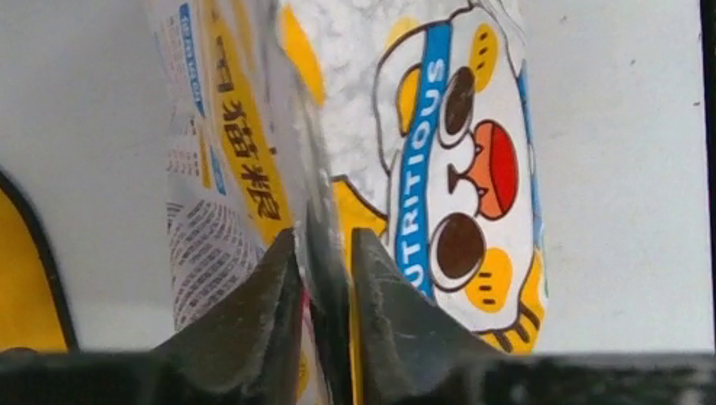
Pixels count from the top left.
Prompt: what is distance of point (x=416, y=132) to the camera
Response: Approximately 0.185 metres.

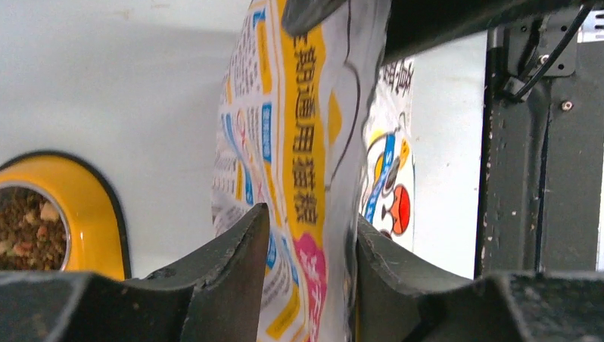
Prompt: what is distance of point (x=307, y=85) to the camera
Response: Approximately 0.143 metres.

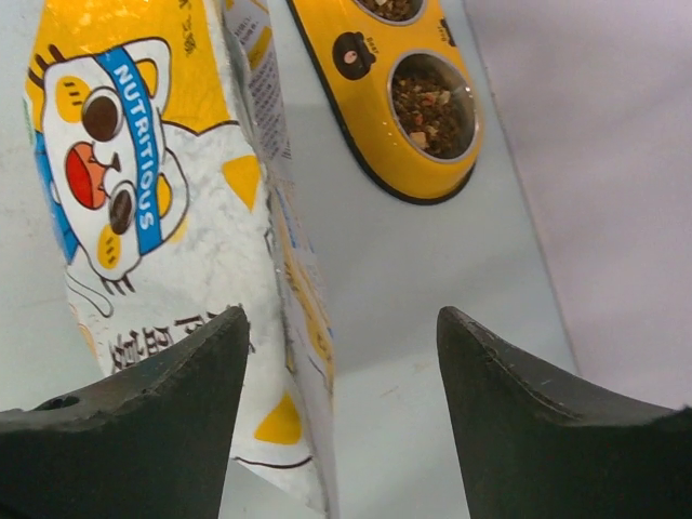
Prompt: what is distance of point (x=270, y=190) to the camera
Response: Approximately 0.178 metres.

